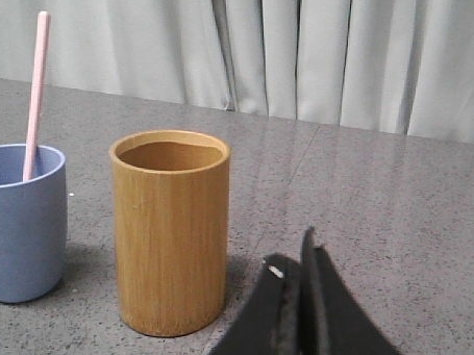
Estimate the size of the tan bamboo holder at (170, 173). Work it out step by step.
Actual size ≈ 15.0 cm
Edge pixels: (169, 130), (169, 335)
Size in the image = 335 - 130 = 205 px
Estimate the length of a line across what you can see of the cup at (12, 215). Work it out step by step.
Actual size ≈ 12.1 cm
Edge pixels: (12, 144), (12, 302)
Size in the image = 302 - 144 = 158 px
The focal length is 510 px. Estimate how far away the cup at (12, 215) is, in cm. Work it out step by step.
Distance from the camera = focal length × actual size / size in the image = 510 × 12.1 / 158 = 39.1 cm
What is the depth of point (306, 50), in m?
0.80
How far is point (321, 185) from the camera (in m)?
0.62
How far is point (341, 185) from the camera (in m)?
0.62
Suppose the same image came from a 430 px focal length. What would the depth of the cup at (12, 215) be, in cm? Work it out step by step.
Distance from the camera = focal length × actual size / size in the image = 430 × 12.1 / 158 = 32.9 cm
